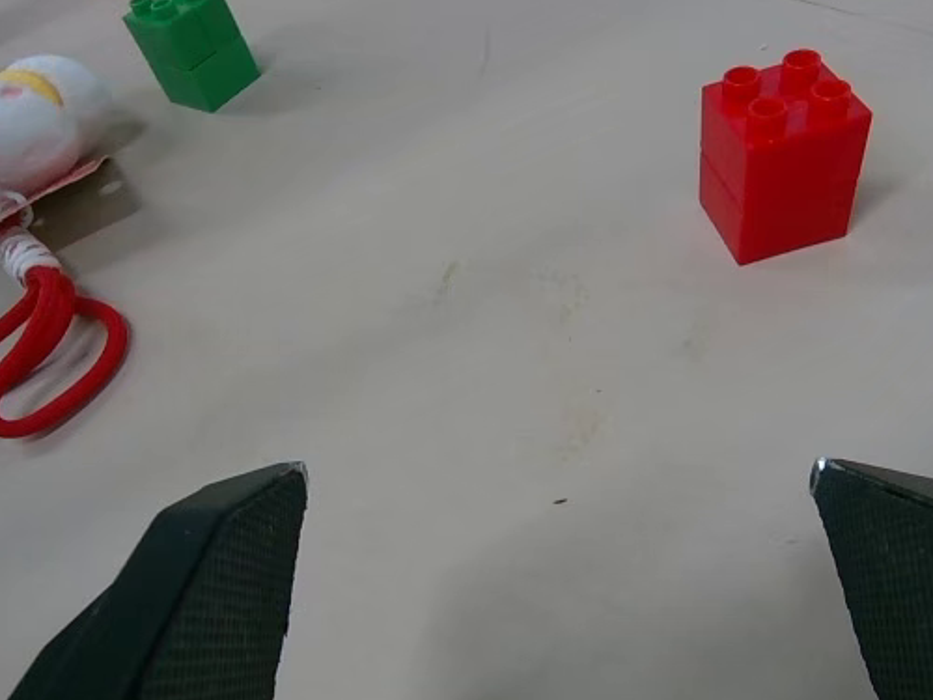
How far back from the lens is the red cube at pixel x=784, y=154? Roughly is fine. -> 17 centimetres
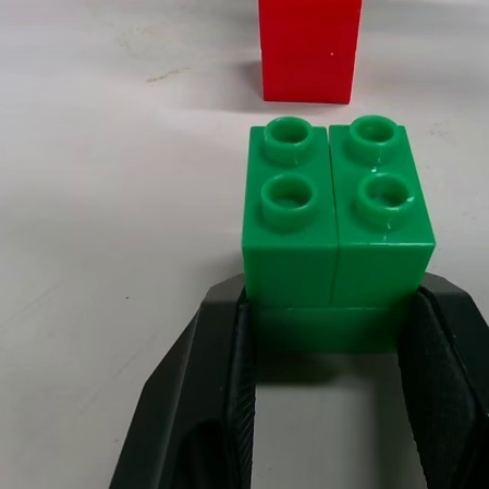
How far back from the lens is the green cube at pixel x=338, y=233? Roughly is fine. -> 7 centimetres
